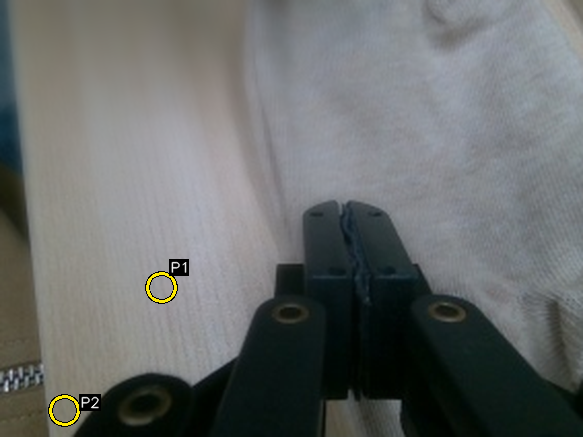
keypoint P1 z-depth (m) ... 0.120
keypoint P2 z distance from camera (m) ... 0.115
